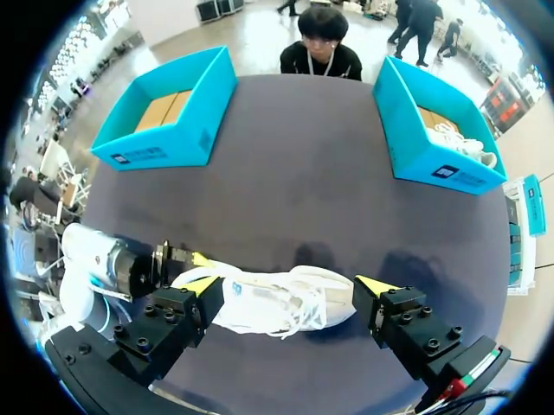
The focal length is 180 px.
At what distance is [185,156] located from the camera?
1.057 ft

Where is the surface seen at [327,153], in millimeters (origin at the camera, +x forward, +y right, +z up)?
(361, 80, 124)

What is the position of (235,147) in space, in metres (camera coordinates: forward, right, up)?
(0.370, -0.117, 0.144)

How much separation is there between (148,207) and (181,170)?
0.409ft

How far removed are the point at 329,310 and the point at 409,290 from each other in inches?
7.19

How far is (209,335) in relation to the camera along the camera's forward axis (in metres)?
0.277

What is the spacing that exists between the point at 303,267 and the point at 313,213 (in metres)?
0.099

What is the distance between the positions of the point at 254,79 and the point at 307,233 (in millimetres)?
465

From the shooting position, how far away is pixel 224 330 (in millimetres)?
281

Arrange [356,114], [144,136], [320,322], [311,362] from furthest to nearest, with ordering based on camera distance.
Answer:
1. [356,114]
2. [311,362]
3. [144,136]
4. [320,322]

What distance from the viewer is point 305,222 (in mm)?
328

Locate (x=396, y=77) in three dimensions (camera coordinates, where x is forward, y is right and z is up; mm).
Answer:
(262, 235, 296)

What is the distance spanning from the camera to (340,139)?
369mm

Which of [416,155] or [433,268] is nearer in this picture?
[416,155]

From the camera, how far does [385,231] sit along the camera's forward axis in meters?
0.321

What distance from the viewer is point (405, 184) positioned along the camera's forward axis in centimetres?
34.3

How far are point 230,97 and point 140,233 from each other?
427mm

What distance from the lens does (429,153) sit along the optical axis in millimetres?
233

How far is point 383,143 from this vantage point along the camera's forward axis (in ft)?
1.203

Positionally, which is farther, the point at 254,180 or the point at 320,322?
the point at 254,180

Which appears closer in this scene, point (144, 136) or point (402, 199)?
point (144, 136)

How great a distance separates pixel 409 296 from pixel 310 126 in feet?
1.291

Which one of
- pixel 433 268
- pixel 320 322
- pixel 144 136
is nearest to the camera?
pixel 320 322
